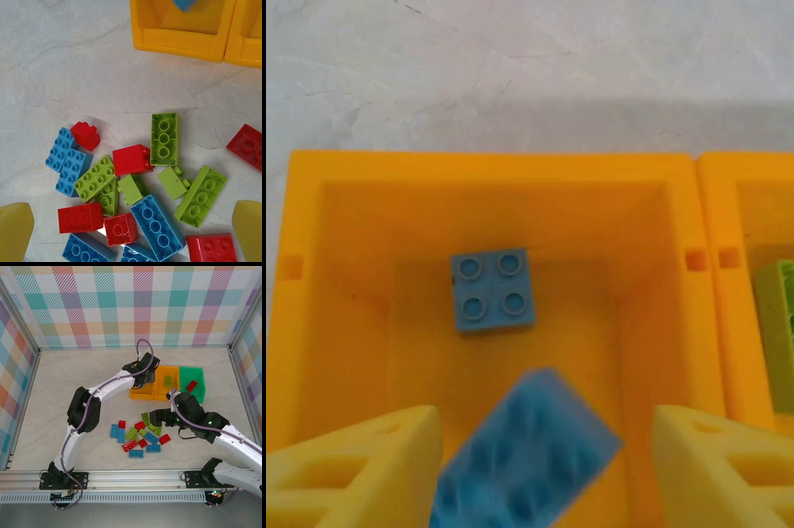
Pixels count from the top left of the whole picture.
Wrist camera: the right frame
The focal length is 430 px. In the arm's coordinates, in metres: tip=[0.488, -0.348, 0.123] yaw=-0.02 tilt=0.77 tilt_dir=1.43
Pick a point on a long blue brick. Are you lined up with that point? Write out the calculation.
Long blue brick: at (528, 455)
Going straight down, the gripper lands at: (530, 421)
Offset right in the image ≈ 0.000 m
Offset up in the image ≈ -0.010 m
Image right, in the arm's axes = (cos(yaw), sin(yaw)) = (cos(-0.02), sin(-0.02)) = (1.000, -0.020)
Image up, in the arm's axes = (-sin(yaw), cos(yaw)) = (0.020, 1.000)
Move = offset right * image right + offset up * image up = 0.000 * (1.000, -0.020) + (-0.010) * (0.020, 1.000) = (0.000, -0.010) m
New position = tip + move = (0.488, -0.348) + (0.000, -0.010) = (0.488, -0.358) m
Length of the move = sqrt(0.000^2 + (-0.010)^2) = 0.010 m
Lined up (within 0.02 m)? 0.010 < 0.02, so yes
